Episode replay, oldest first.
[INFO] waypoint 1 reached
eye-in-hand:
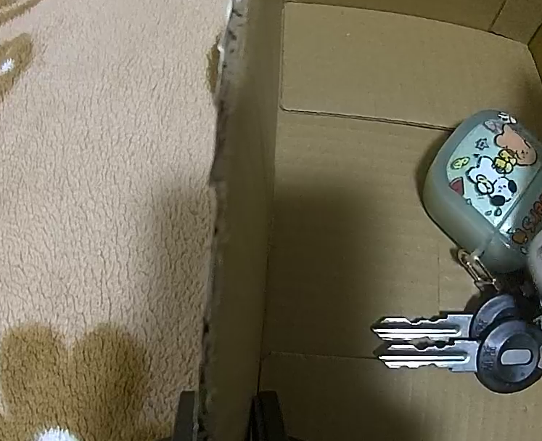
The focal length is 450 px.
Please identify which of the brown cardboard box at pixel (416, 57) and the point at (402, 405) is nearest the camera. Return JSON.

{"estimate": "point at (402, 405)"}

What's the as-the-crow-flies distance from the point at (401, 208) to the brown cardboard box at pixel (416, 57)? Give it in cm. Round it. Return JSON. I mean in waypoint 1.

{"estimate_cm": 8}

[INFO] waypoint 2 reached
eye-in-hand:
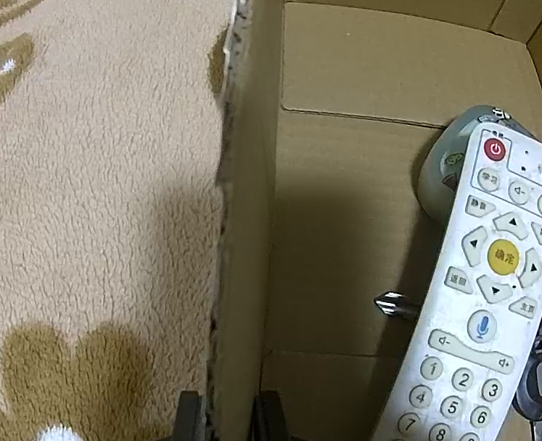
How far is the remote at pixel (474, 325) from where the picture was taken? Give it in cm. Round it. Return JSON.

{"estimate_cm": 12}

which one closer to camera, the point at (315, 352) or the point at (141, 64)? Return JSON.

{"estimate": "point at (315, 352)"}

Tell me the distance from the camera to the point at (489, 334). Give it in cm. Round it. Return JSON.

{"estimate_cm": 12}

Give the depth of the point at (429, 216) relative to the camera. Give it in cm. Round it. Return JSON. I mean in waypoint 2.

{"estimate_cm": 17}

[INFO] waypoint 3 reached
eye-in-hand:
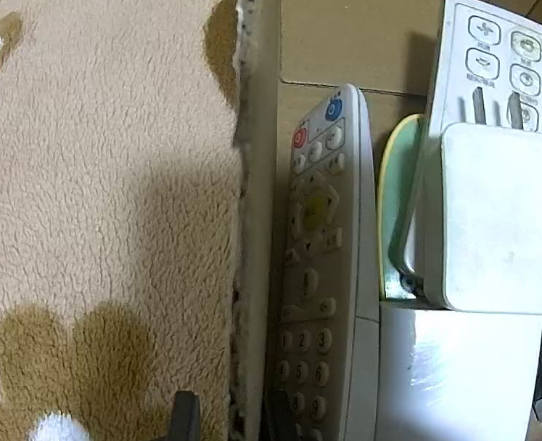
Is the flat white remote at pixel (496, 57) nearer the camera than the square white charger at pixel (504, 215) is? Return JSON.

{"estimate": false}

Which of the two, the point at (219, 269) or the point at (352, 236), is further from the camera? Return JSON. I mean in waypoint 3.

{"estimate": "point at (219, 269)"}

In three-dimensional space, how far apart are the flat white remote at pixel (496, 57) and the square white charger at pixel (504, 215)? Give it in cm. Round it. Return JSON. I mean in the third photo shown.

{"estimate_cm": 6}

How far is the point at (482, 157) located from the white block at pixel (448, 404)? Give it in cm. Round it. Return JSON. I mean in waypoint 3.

{"estimate_cm": 7}

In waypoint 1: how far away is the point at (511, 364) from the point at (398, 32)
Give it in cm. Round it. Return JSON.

{"estimate_cm": 16}

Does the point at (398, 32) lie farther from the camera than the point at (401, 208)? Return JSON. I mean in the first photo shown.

{"estimate": true}

